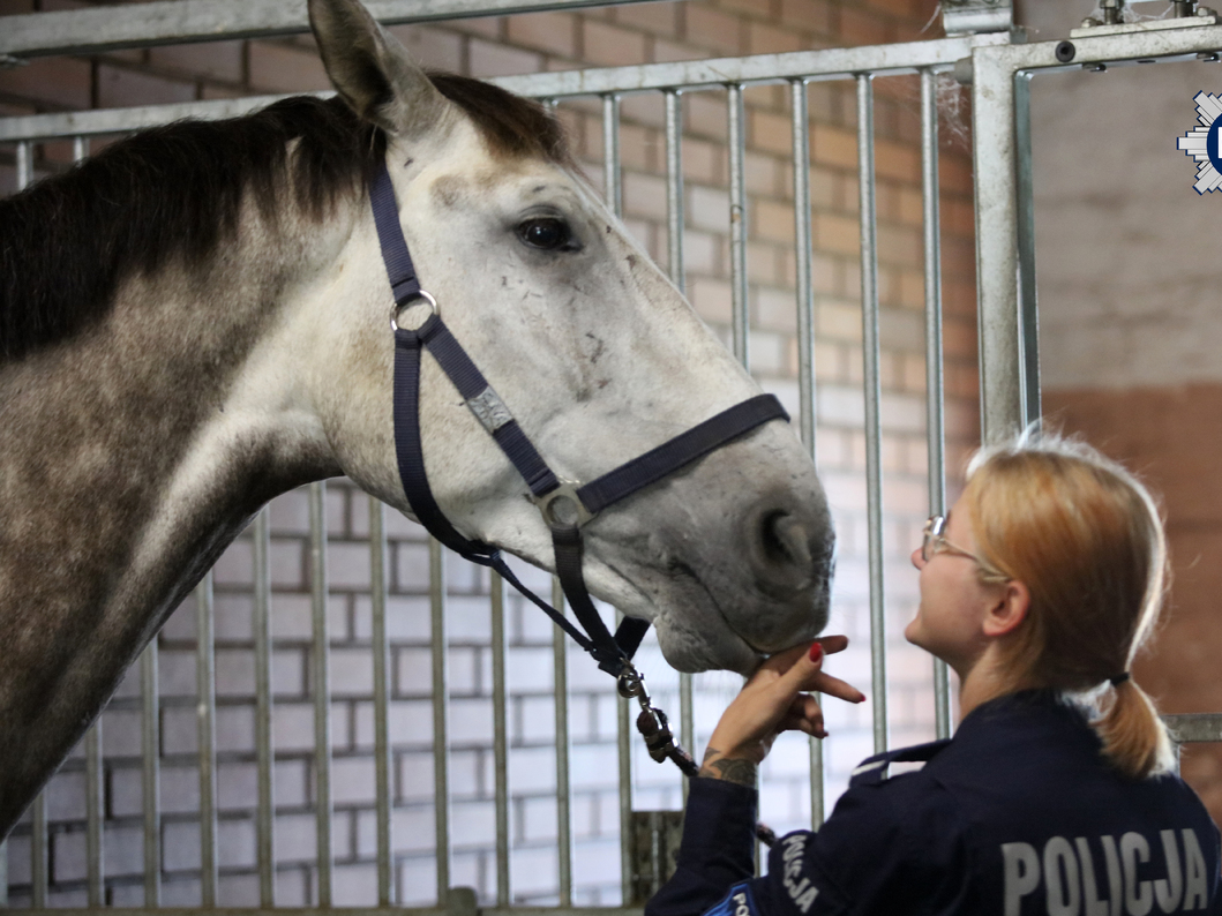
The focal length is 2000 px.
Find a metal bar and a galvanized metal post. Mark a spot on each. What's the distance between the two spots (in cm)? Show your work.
Metal bar: at (42, 795), depth ≈ 255.1 cm
Galvanized metal post: at (806, 333), depth ≈ 249.9 cm
Gap across the image ≈ 113.5 cm
Depth gap = 255.1 - 249.9 = 5.2 cm
Distance = sqrt(gap across the image^2 + depth gap^2) = sqrt(113.5^2 + 5.2^2) = 113.6 cm
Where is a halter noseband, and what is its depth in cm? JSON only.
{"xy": [527, 460], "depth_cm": 190.1}
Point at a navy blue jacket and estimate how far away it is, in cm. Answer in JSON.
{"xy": [956, 873], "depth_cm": 161.1}
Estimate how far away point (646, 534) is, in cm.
189.4
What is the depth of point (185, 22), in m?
2.571
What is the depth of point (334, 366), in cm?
193.9
